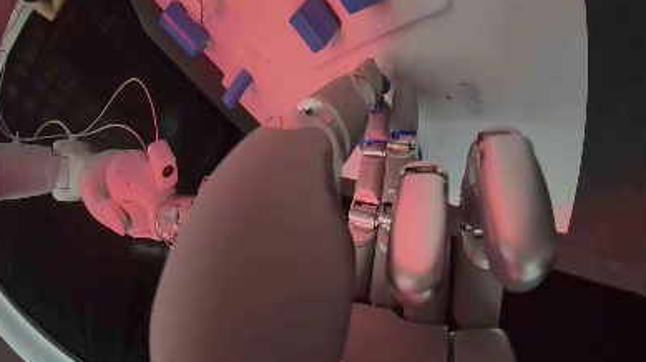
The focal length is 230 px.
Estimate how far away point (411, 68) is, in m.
0.120
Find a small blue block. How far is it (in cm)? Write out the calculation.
Position in the image: (316, 24)
Opposite edges: (302, 4), (329, 39)
Apparent size = √((329 - 302)² + (39 - 4)²) = 44 px
Real size ≈ 2.0 cm
Distance = focal length × real size / apparent size = 230 × 2.0 / 44 = 10.5 cm
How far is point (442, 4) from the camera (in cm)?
7.6
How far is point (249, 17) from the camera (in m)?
0.165
